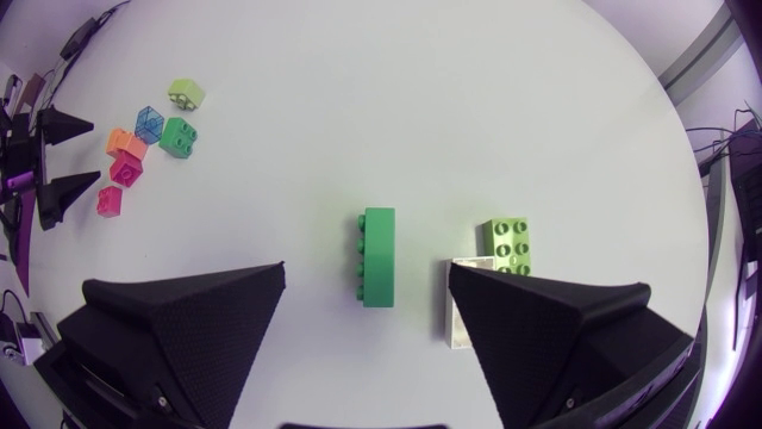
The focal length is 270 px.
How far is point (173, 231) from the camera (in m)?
0.205
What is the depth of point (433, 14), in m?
0.262
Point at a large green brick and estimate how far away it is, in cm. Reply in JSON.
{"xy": [376, 221], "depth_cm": 17.0}
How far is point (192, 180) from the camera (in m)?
0.217
